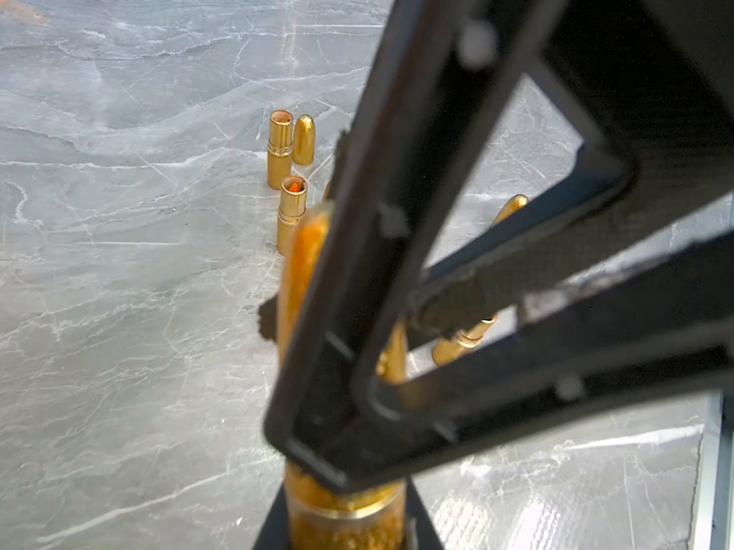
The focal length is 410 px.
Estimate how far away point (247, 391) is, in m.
0.238
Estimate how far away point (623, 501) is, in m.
0.241
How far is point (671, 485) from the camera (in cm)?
25.2
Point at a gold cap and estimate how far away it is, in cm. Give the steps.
Position in the image: (306, 127)
Opposite edges: (303, 164), (306, 115)
Span in pixels = sqrt((306 - 303)^2 + (164 - 115)^2) = 49 px
True span ≈ 3.9 cm
Distance from the camera = focal length * true span / span in pixels = 410 * 3.9 / 49 = 32.6 cm
